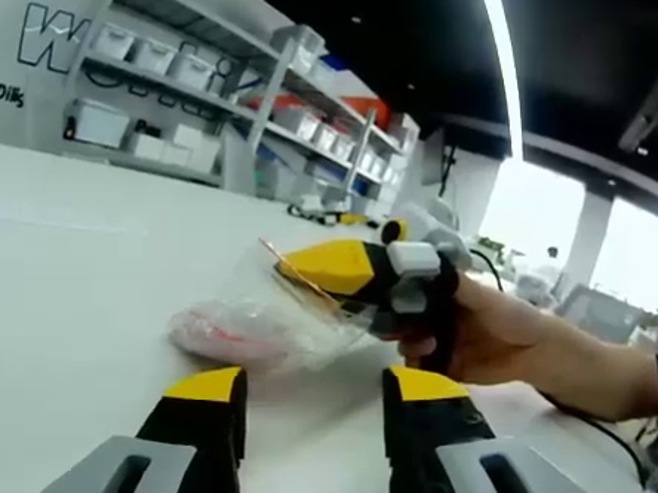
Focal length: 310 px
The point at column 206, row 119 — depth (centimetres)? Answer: It's 258.1 cm away.
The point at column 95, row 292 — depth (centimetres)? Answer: It's 18.3 cm away.
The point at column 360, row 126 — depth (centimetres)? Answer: It's 343.6 cm away.
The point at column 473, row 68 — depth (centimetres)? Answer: It's 297.3 cm away.
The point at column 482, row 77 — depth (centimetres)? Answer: It's 307.3 cm away.
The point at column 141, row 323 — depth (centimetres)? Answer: It's 17.8 cm away.
